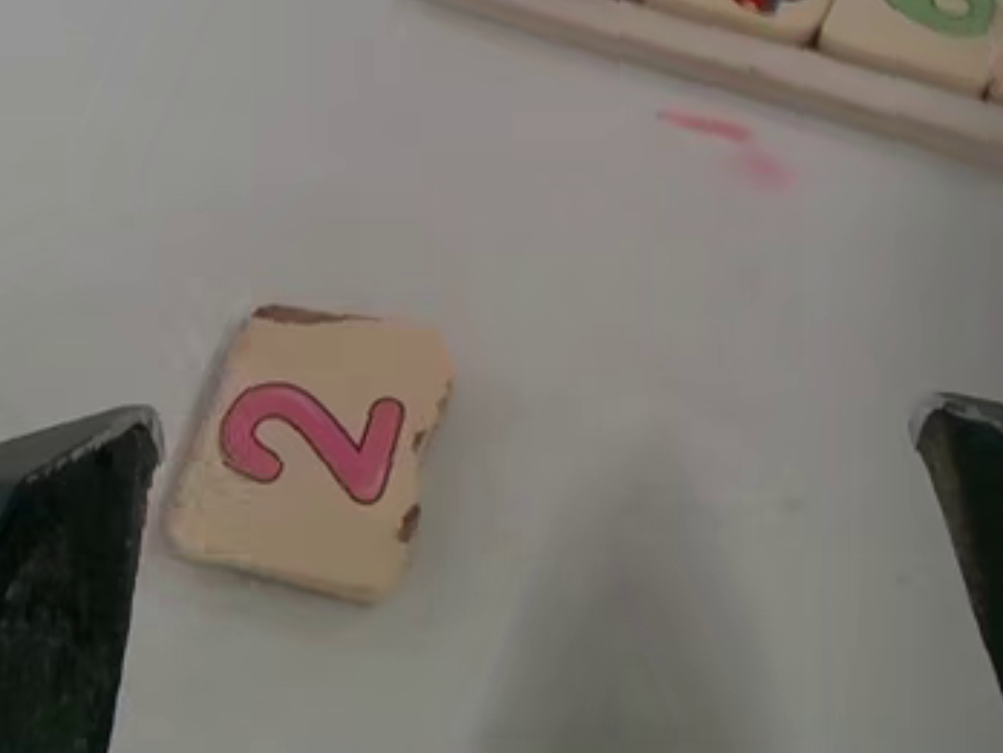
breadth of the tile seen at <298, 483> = 26mm
